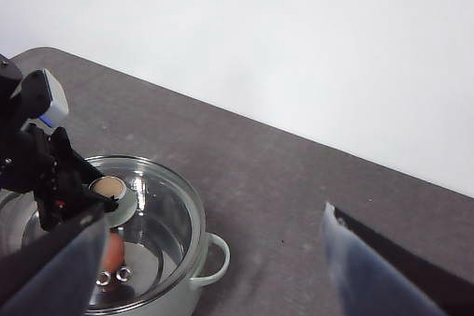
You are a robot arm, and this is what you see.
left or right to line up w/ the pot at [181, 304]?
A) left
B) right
A
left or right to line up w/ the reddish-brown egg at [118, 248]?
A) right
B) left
B
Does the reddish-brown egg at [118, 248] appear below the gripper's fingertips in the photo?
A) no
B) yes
B
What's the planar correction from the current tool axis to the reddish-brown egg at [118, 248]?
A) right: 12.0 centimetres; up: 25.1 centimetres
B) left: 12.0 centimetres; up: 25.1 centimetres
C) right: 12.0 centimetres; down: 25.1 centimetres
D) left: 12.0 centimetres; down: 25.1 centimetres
D
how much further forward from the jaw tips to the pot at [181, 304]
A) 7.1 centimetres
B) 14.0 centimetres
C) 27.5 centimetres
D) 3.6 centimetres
C
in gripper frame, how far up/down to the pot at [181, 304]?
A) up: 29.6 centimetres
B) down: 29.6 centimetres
B
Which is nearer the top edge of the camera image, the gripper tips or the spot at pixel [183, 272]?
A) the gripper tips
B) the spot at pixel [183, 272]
A
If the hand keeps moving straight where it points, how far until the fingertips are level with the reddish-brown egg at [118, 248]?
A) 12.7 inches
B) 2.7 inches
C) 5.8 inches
A
